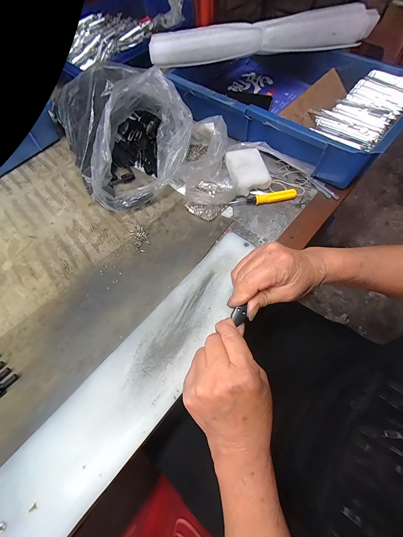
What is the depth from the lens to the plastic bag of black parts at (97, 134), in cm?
41.1
